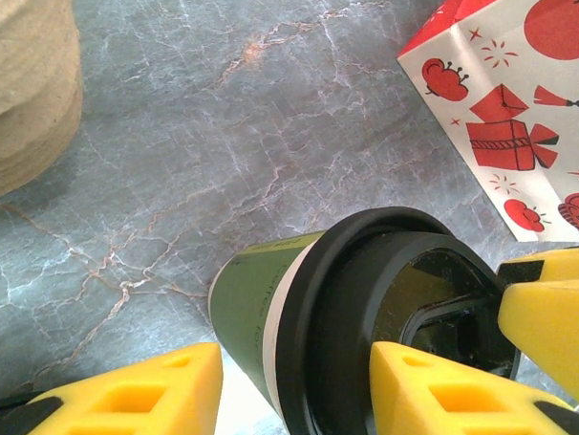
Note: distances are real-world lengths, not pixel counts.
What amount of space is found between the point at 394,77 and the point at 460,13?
0.059m

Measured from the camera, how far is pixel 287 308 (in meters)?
0.103

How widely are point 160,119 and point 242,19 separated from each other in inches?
3.23

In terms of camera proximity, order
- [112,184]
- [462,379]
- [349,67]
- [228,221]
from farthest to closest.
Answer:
[349,67] > [228,221] > [112,184] > [462,379]

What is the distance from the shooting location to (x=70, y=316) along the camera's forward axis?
0.171 m

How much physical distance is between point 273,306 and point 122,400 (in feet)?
0.159

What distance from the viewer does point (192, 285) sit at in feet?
0.656

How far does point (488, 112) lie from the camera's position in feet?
0.885

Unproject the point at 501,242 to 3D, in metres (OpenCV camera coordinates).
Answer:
(0.194, 0.023, 0.342)

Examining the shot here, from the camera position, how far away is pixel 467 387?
0.070m

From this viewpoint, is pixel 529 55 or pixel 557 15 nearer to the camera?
pixel 557 15

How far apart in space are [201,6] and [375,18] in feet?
0.442

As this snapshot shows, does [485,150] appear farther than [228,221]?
Yes

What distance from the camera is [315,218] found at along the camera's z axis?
0.793 feet

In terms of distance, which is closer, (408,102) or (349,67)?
(349,67)

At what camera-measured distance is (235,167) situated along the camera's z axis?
0.709 ft

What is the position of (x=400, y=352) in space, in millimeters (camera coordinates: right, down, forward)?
(25, 30, 82)

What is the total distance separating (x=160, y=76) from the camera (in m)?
0.198

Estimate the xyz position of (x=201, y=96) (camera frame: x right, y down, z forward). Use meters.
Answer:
(-0.049, -0.067, 0.208)

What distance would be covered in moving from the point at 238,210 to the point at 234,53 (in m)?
0.093

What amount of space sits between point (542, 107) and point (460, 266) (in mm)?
178

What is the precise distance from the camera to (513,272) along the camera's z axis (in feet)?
0.503

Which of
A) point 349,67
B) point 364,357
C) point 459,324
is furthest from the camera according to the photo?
point 349,67
